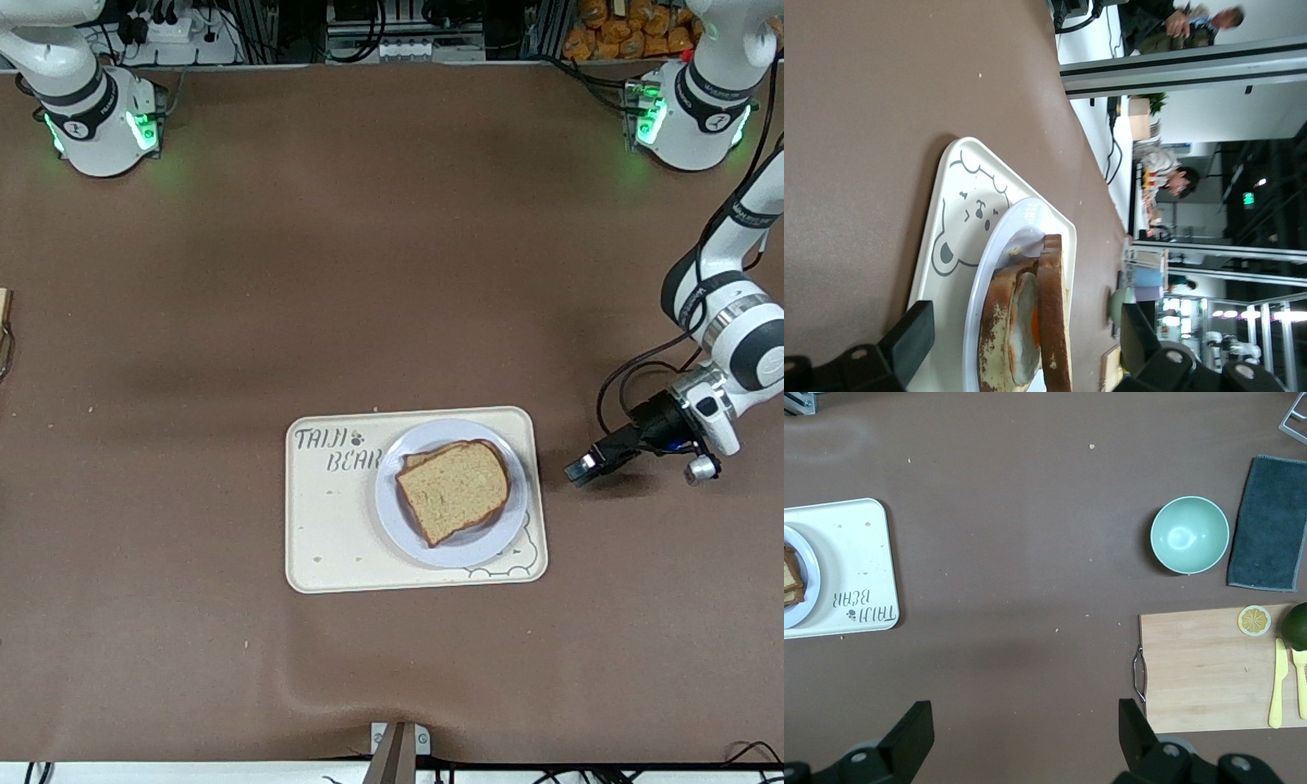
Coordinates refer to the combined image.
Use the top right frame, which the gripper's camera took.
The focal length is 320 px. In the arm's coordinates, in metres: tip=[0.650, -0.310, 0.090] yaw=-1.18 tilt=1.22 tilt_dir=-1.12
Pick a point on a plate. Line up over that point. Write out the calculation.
Plate: pixel (987, 274)
Spot straight below the gripper: (888, 299)
Offset right in the image ≈ 0.059 m
Offset up in the image ≈ 0.004 m
Image right, in the arm's axes = (cos(yaw), sin(yaw)) = (cos(-1.18), sin(-1.18)) = (0.381, -0.925)
Image up, in the arm's axes = (-sin(yaw), cos(yaw)) = (0.925, 0.381)
Move = offset right × image right + offset up × image up = 0.059 × (0.381, -0.925) + 0.004 × (0.925, 0.381) = (0.026, -0.053) m
Goal = tip + move = (0.650, -0.310) + (0.026, -0.053) = (0.676, -0.363) m
Length of the move = √(0.026² + (-0.053)²) = 0.059 m
Lined up to begin with (within 0.02 m)? 0.059 ≥ 0.02, so no
